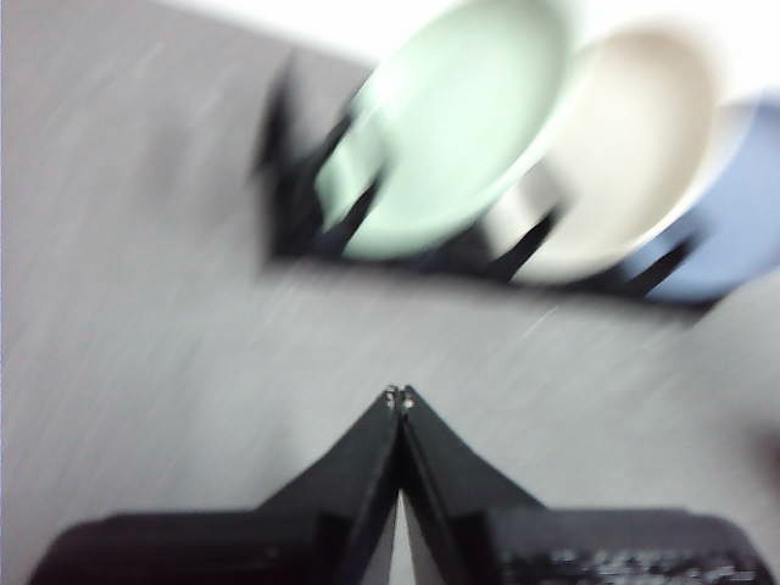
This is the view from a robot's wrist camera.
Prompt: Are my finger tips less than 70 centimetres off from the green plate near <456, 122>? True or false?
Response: true

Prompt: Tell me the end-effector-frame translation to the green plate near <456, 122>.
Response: right: 3.9 centimetres, up: 4.9 centimetres, forward: 27.7 centimetres

